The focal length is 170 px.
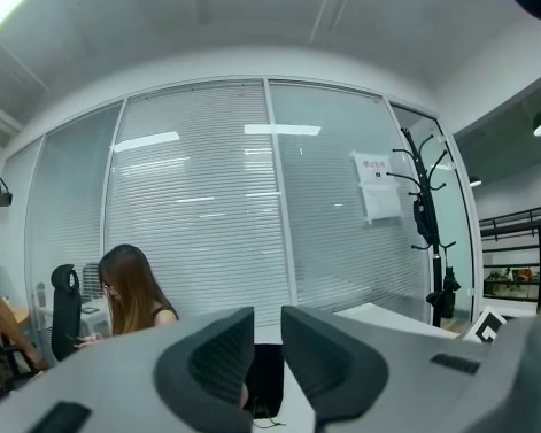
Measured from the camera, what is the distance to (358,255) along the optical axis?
929mm

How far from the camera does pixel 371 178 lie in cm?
101.3

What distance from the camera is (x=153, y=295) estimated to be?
57.3cm

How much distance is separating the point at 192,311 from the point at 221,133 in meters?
0.994

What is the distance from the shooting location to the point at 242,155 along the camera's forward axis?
936 mm

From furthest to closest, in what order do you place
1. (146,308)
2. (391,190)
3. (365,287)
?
(391,190), (365,287), (146,308)

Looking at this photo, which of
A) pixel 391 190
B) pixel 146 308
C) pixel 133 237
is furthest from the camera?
pixel 391 190

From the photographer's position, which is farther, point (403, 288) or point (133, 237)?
point (403, 288)

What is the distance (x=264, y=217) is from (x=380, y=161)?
34.60 inches

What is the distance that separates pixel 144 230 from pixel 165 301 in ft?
1.375

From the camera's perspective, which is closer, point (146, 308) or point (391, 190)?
point (146, 308)

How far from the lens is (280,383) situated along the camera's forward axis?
1.255ft

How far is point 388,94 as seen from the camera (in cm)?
121.1

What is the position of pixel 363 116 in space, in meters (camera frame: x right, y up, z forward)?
(0.687, 0.742, 1.112)

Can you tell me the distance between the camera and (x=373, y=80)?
4.018ft

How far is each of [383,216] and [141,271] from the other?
1.297 meters

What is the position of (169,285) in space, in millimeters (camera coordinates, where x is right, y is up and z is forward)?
(-517, -350, 769)

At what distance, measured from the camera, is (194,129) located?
93.2 centimetres

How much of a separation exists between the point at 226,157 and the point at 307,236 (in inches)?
24.09

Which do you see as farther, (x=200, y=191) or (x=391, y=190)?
(x=391, y=190)

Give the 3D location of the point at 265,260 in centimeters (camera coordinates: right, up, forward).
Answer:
(-2.3, -22.0, 85.5)

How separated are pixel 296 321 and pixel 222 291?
81.5 cm

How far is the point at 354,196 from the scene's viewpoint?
0.983 m
